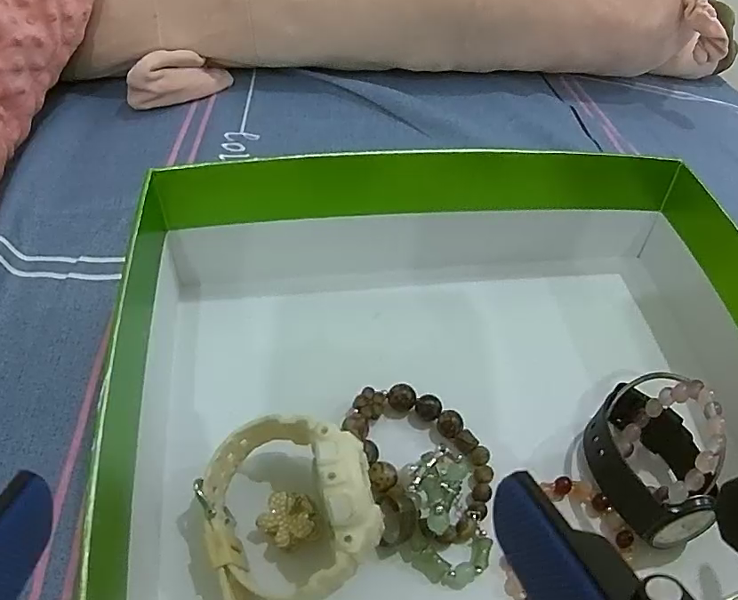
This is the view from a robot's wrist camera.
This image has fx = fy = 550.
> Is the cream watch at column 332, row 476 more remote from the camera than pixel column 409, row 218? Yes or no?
no
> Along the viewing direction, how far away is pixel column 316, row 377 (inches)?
About 9.4 in from the camera.
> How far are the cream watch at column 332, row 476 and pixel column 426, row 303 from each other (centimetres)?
They're about 12.7 cm apart.
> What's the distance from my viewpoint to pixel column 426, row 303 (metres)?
About 0.273 m from the camera.
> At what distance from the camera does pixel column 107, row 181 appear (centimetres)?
About 33.2 cm from the camera.
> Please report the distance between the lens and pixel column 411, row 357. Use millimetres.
Estimated at 250 mm.
